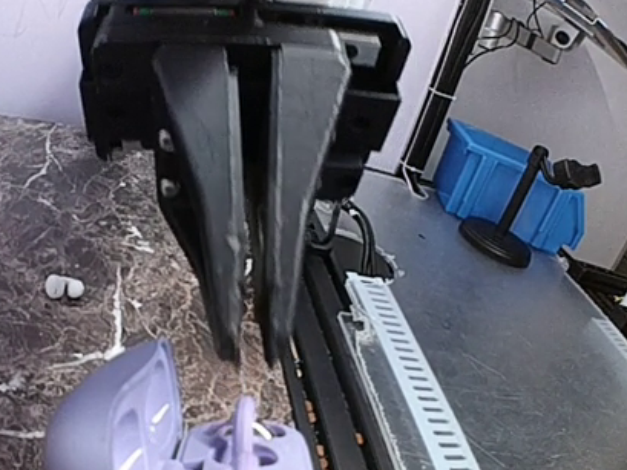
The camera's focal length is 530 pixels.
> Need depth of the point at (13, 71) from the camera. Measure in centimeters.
Roughly 62.9 cm.
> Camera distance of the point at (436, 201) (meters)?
Roughly 0.798 m.
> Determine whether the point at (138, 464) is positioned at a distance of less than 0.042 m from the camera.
No.
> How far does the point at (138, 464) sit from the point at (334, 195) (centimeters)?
Roughly 13.1 cm.
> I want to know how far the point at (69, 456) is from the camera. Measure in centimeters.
Roughly 6.1 cm.
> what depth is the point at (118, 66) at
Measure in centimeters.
Roughly 13.4 cm.
